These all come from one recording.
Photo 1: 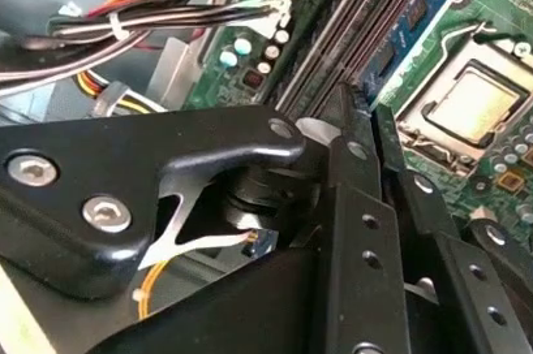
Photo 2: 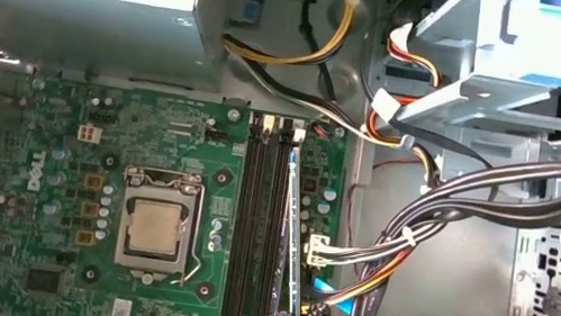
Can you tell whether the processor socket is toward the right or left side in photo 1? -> right
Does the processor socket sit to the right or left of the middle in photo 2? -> left
